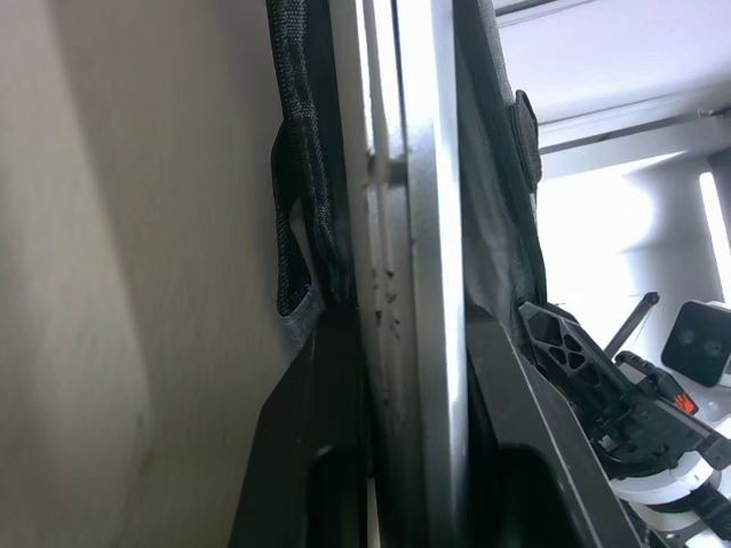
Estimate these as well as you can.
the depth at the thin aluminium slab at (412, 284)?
I'd estimate 0.06 meters.
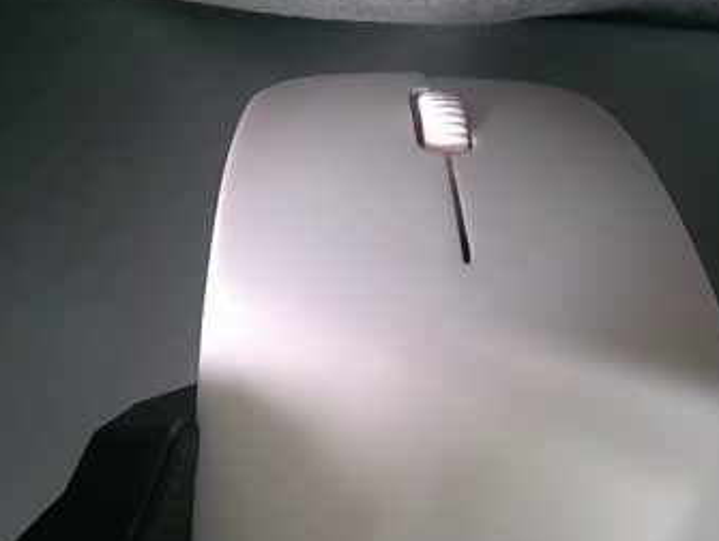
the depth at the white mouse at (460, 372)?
I'd estimate 0.08 meters.
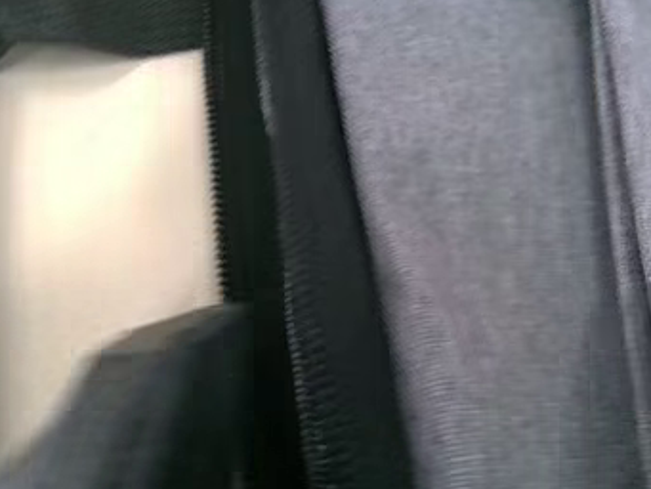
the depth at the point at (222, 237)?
I'd estimate 0.11 meters.
